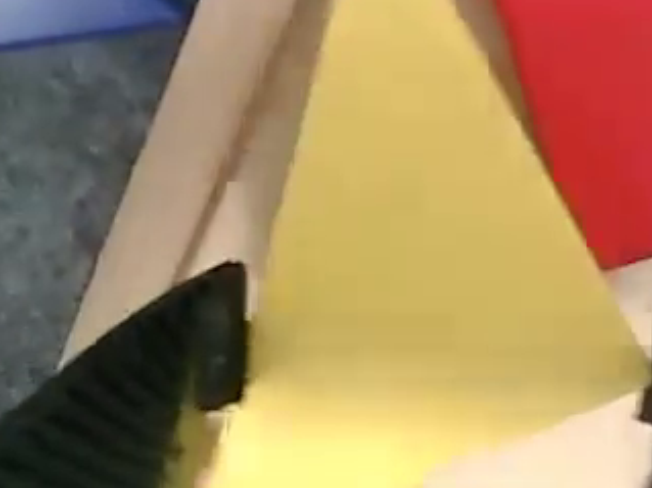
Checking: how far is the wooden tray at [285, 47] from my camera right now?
The camera is 11.3 cm from the wooden tray at [285, 47].

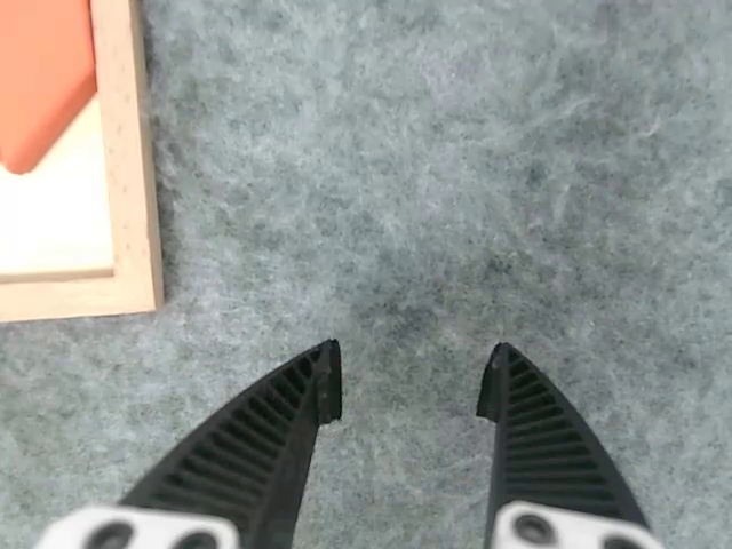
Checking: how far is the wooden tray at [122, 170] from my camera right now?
The camera is 13.2 cm from the wooden tray at [122, 170].

